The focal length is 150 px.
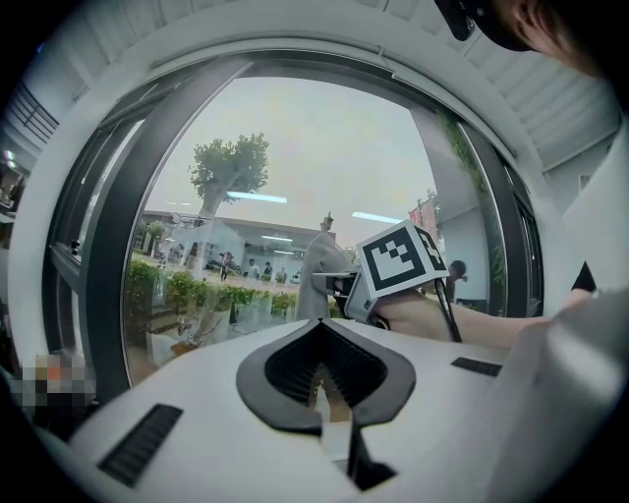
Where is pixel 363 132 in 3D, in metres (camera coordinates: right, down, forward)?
(1.114, -2.786, 2.904)

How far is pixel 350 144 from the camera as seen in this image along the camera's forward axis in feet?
9.81

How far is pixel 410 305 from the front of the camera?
0.455 feet

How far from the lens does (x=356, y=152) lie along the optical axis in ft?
9.93

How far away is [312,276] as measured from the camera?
9.93 inches

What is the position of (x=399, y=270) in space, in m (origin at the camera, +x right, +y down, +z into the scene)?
(0.081, 0.021, 0.133)

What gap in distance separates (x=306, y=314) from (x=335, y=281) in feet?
0.28

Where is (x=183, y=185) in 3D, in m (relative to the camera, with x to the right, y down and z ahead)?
(-3.647, -1.749, 3.060)

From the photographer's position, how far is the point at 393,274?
13.5 centimetres

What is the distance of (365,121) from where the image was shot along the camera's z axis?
284.2 cm

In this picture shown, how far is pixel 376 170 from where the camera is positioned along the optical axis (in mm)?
3091

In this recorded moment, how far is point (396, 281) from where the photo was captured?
0.13 metres

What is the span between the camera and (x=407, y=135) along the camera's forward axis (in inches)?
112.57
